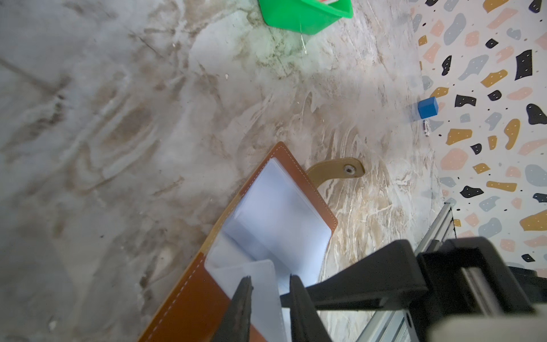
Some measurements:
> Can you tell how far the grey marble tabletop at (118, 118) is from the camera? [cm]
10.0
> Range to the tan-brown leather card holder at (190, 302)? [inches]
4.3
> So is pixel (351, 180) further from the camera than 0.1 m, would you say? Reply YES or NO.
YES.
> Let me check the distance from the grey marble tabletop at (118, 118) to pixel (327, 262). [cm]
19.9
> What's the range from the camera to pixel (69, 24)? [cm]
9.2
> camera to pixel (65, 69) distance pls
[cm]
8.9
